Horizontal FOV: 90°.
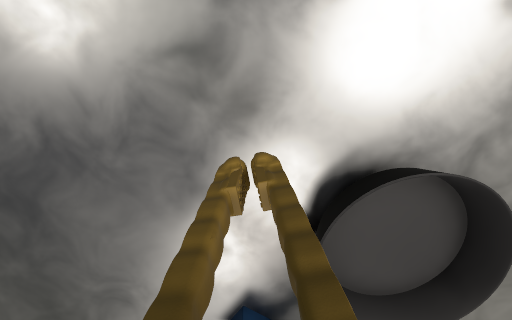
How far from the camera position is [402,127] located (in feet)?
0.81

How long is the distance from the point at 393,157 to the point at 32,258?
0.41m

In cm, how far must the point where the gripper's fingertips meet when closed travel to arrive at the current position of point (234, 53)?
11.3

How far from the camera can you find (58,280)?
0.992 feet

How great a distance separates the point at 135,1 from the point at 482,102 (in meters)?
0.32

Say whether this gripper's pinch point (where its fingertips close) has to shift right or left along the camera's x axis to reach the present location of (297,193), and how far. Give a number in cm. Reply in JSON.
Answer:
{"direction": "right", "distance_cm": 4.7}

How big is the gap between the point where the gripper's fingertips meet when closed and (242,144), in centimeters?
8.1

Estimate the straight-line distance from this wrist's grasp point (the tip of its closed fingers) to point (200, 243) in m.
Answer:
0.08

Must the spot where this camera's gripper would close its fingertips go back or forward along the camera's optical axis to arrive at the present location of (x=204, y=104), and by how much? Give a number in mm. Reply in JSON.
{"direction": "forward", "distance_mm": 63}

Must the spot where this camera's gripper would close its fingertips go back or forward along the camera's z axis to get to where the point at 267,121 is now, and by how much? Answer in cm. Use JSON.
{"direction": "forward", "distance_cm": 6.9}

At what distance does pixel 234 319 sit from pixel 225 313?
0.046 feet

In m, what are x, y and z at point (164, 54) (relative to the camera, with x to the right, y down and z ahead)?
(-0.079, -0.091, 0.222)

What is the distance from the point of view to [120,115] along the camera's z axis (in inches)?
9.40

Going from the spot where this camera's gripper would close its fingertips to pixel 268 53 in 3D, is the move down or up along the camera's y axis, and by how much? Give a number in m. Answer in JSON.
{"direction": "up", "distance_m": 0.101}

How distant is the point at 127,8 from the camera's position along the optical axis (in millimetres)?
210

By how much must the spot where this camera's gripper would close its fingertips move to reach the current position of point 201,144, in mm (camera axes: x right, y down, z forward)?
(-49, -24, 76)

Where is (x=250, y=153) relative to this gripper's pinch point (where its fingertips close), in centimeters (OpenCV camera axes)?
(-0.2, -1.5, 8.0)

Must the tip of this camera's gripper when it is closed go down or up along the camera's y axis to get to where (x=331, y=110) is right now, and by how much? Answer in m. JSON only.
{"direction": "up", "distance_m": 0.055}

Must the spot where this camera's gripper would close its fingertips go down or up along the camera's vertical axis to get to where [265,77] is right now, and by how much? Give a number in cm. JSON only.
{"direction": "up", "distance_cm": 8.2}

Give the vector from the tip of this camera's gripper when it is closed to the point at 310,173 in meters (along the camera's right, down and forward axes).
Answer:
(0.059, 0.005, 0.088)
